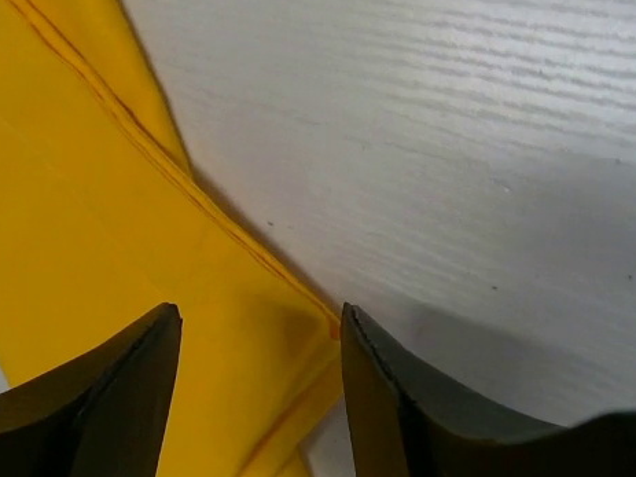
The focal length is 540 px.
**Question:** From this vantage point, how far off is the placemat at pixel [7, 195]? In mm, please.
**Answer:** 245

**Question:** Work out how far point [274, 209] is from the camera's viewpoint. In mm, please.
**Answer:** 200

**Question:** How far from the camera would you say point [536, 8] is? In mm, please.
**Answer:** 156

